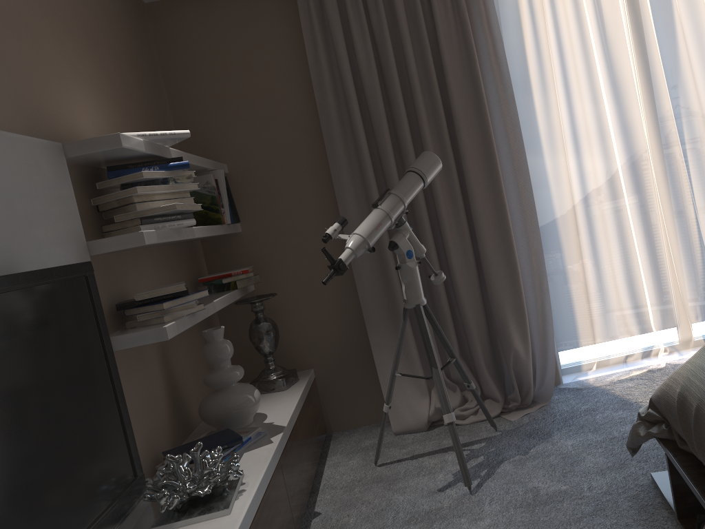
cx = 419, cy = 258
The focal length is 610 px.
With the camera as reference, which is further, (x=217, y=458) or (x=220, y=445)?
(x=220, y=445)

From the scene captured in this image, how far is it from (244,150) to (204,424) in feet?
4.76

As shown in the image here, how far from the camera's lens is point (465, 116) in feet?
10.5

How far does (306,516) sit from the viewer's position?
2512 mm

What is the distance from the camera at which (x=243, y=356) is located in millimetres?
3384

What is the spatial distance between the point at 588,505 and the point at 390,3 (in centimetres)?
259

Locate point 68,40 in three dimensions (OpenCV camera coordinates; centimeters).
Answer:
(-130, -81, 225)

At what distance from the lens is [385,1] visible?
10.5ft

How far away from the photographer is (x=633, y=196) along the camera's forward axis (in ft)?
11.2

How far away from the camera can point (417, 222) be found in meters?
3.23

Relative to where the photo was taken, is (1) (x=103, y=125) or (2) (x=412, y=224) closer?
(1) (x=103, y=125)

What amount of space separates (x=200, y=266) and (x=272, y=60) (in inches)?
46.2

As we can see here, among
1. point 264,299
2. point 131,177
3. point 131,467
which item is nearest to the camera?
point 131,467

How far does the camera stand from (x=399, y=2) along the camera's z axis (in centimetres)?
316

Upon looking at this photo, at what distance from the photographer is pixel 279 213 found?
10.9 ft

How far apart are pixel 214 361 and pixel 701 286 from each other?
2617 mm

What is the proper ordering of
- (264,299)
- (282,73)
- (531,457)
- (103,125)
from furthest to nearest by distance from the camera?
(282,73), (264,299), (531,457), (103,125)

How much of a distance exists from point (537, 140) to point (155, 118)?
78.2 inches

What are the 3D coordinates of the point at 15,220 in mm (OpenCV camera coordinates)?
(-1090, -104, 1636)

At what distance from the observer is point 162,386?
2.46 m

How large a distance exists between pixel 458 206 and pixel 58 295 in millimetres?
2060

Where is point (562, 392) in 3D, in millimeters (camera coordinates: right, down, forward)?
(793, 742, 3360)

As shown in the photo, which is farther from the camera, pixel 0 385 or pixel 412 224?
pixel 412 224
